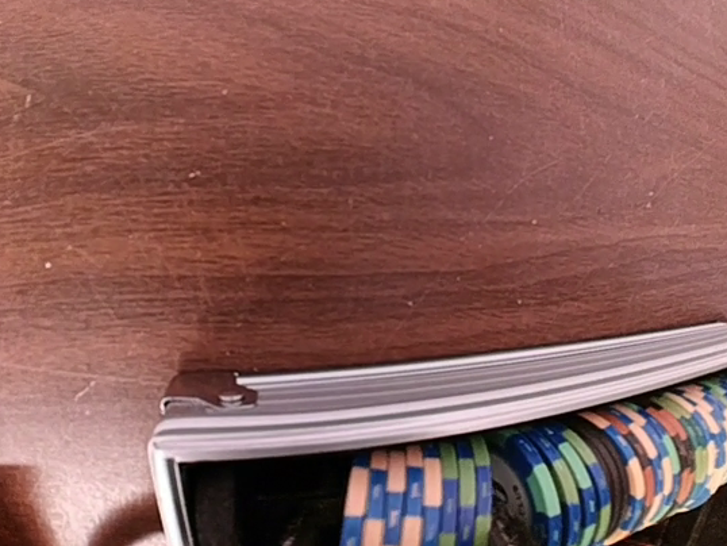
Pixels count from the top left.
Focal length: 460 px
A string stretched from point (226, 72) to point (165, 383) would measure 7 cm.
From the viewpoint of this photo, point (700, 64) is 13 cm away.
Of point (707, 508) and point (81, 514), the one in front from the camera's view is point (81, 514).
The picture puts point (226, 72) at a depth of 9 cm.
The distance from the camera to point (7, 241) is 8 cm.
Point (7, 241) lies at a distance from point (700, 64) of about 22 cm.
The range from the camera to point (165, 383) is 10 cm.
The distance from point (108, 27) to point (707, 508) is 26 cm.
